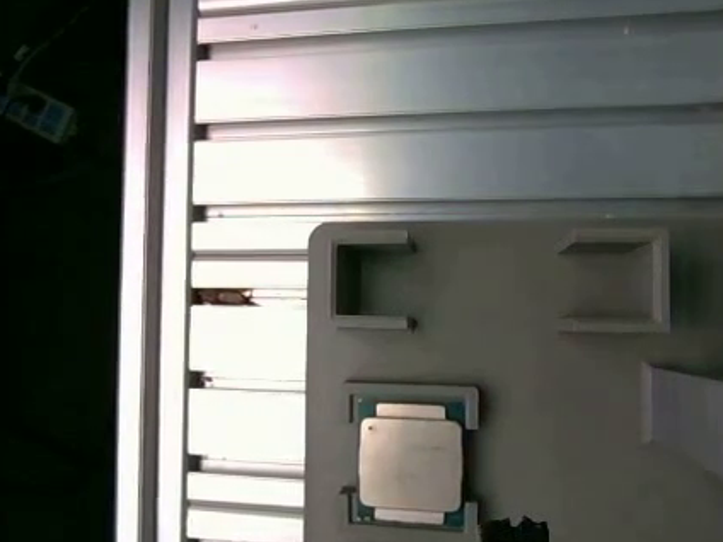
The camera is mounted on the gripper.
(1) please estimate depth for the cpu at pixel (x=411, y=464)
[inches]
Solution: 11.0 in
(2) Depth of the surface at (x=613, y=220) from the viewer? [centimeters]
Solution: 29.5 cm
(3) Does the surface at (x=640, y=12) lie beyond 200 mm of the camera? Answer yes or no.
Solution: yes
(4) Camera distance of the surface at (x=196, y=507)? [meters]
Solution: 0.313 m
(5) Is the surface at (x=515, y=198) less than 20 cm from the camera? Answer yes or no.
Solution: no
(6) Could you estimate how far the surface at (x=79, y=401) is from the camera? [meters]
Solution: 1.254 m
